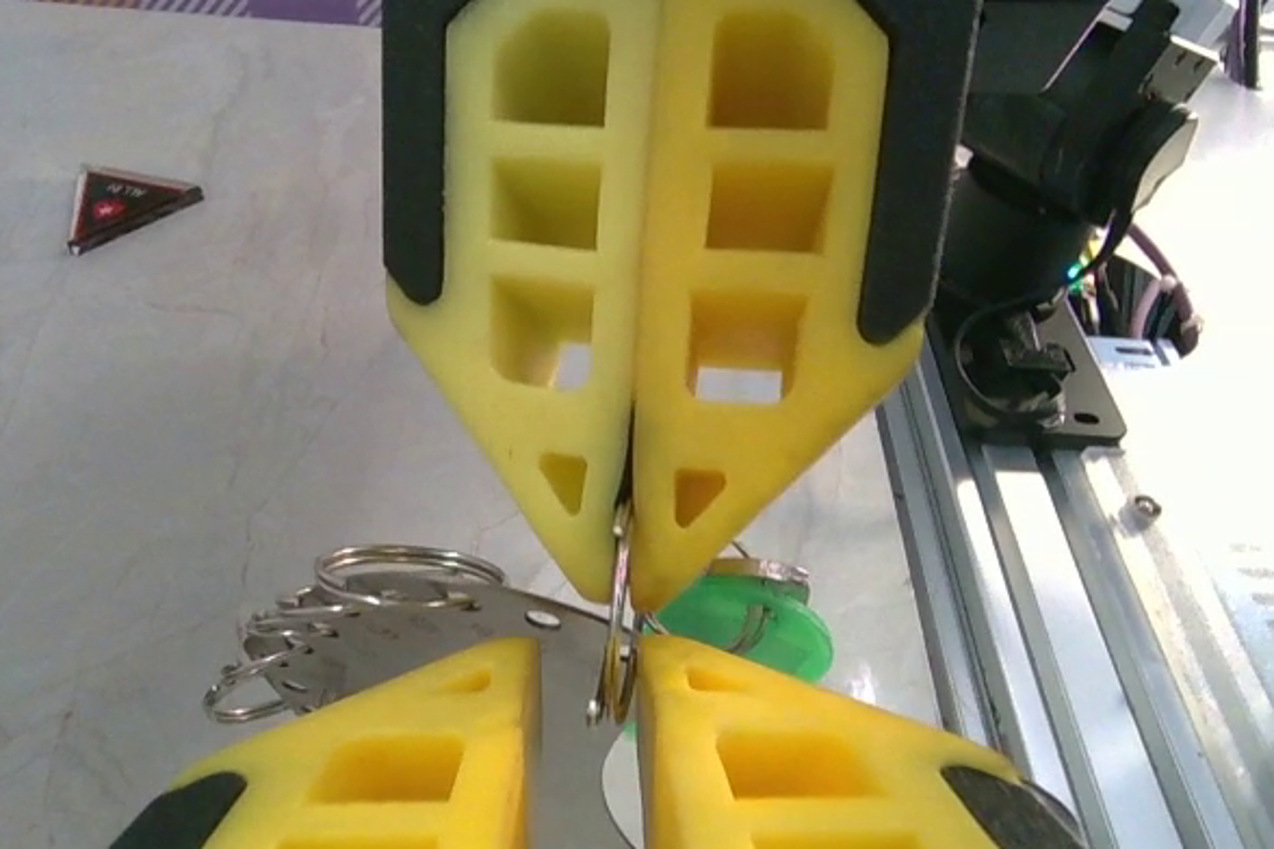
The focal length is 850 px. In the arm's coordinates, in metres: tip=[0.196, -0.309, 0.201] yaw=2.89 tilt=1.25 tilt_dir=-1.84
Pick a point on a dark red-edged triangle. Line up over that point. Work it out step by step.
Dark red-edged triangle: at (113, 202)
Where the gripper would land: (588, 684)
Offset right in the image: about -0.232 m
Offset up in the image: about 0.324 m
Image right, in the arm's axes = (cos(yaw), sin(yaw)) = (cos(2.89), sin(2.89)) = (-0.969, 0.249)
Image up, in the arm's axes = (-sin(yaw), cos(yaw)) = (-0.249, -0.969)
Move = offset right * image right + offset up * image up = -0.232 * (-0.969, 0.249) + 0.324 * (-0.249, -0.969) = (0.144, -0.372) m
Target = tip + move = (0.196, -0.309) + (0.144, -0.372) = (0.340, -0.681) m
Length of the move = sqrt(0.144^2 + (-0.372)^2) = 0.399 m
Lined up before moving (within 0.02 m)? 0.399 >= 0.02, so no
